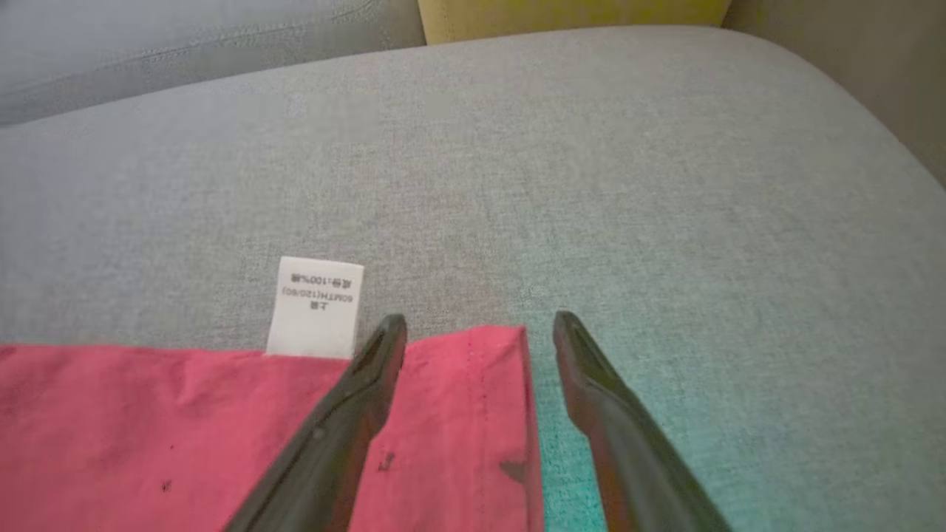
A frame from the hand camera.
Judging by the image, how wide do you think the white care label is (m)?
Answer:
0.026 metres
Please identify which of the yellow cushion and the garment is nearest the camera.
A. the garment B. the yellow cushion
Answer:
A. the garment
